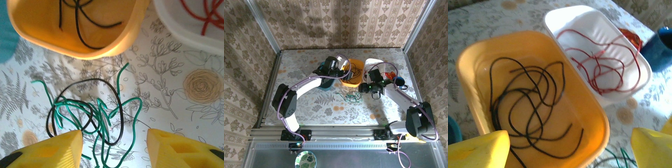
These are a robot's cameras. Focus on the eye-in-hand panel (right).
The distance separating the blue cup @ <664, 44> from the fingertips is 341 millimetres.
